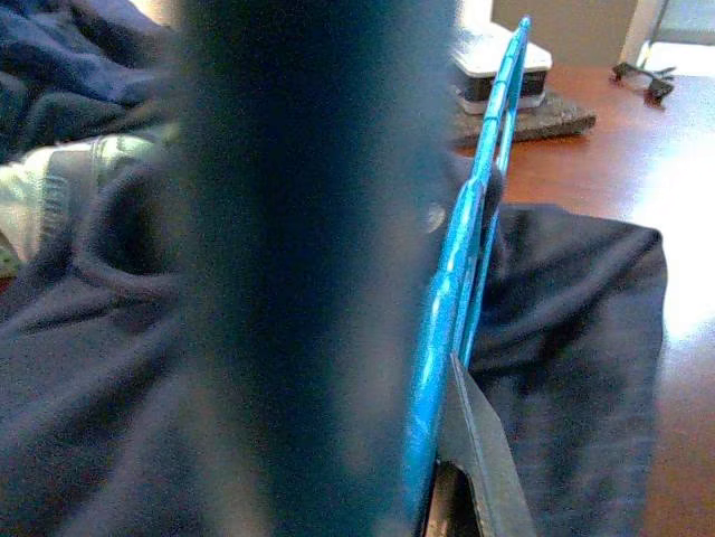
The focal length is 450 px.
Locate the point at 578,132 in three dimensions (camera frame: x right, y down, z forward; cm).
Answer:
(20.4, -12.0, 41.7)

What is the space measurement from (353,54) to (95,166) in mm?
213

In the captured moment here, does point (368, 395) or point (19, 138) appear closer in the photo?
point (368, 395)

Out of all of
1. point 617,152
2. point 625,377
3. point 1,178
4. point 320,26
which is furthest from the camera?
point 617,152

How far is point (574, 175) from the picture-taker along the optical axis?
0.36 metres

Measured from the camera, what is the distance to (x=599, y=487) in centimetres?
14.0

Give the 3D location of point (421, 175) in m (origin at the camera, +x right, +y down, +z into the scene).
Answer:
(0.011, -0.016, 0.081)

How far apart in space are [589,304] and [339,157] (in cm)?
16.2

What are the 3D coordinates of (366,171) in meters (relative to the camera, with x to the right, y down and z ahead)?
(0.001, -0.014, 0.068)

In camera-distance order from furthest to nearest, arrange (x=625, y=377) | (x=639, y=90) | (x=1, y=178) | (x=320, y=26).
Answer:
(x=639, y=90), (x=1, y=178), (x=625, y=377), (x=320, y=26)

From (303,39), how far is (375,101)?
0.01 metres

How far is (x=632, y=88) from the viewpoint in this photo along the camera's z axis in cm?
49.6

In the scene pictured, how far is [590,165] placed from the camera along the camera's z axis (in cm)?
37.1

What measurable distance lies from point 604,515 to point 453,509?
0.10m

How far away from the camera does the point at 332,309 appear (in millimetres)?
64

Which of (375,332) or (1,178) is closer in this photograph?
(375,332)

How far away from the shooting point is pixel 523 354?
17.9 cm

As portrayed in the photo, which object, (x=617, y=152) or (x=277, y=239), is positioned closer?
(x=277, y=239)

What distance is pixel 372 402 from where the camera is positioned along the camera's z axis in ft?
0.21

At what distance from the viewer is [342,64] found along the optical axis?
0.07 meters

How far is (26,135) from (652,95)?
554mm

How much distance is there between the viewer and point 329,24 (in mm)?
62

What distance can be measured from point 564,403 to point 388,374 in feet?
0.42
